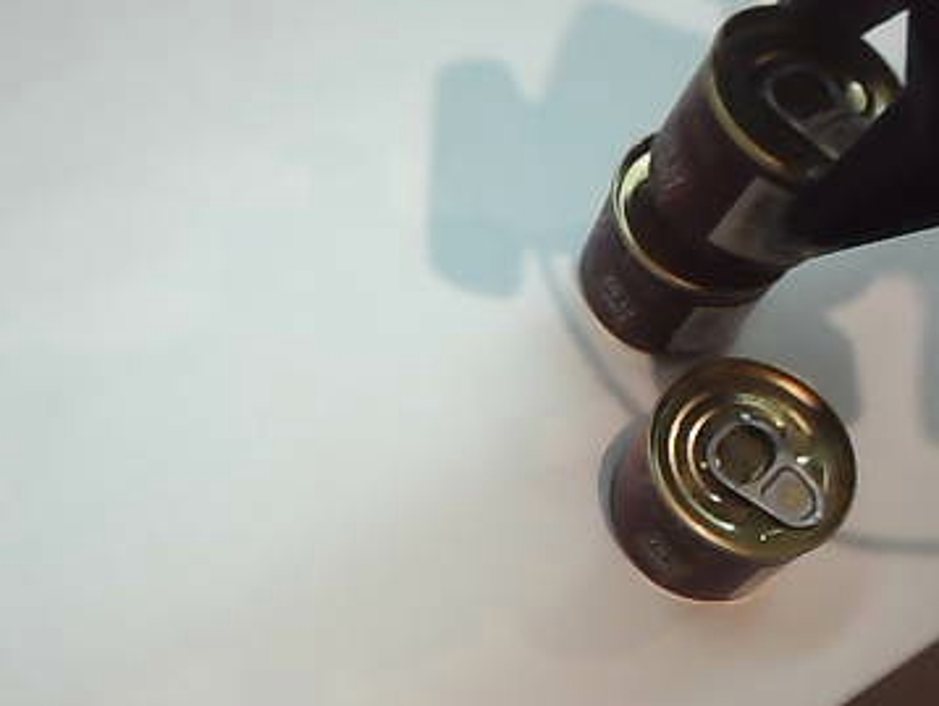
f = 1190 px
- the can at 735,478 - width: 6.3 centimetres.
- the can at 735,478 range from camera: 29.1 centimetres.
